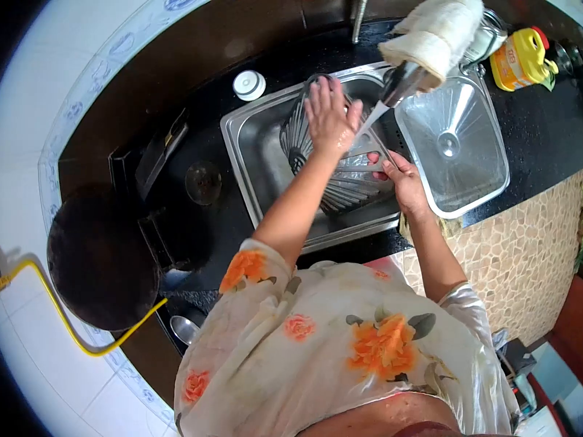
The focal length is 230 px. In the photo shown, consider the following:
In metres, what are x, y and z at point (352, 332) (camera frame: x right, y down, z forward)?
(0.060, 0.117, 0.203)

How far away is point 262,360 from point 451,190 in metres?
0.583

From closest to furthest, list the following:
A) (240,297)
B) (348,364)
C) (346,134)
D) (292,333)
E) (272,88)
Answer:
(348,364), (292,333), (240,297), (346,134), (272,88)

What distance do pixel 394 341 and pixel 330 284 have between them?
0.408 ft

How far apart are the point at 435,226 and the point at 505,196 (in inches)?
15.07

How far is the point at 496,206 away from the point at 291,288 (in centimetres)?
61.2

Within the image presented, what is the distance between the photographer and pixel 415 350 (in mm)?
183

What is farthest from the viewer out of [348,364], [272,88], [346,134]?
[272,88]

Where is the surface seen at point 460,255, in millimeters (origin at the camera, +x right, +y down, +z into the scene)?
(1080, 244, 1136)

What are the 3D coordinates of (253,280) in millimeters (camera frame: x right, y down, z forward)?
(-50, 78, 278)

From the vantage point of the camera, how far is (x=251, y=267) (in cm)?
29.6

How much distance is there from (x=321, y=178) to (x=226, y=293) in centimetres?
24.2

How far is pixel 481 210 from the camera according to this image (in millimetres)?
453

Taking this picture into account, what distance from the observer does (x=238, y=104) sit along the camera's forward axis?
0.523m

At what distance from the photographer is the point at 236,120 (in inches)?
20.86

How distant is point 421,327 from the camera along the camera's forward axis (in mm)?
203

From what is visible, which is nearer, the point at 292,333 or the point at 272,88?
the point at 292,333

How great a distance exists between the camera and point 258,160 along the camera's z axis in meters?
0.681

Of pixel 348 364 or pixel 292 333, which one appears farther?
pixel 292 333

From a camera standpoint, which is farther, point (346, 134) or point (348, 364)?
point (346, 134)

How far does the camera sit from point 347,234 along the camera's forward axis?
55.4cm

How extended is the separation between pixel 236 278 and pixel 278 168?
482 mm

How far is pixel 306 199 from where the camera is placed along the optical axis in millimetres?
371
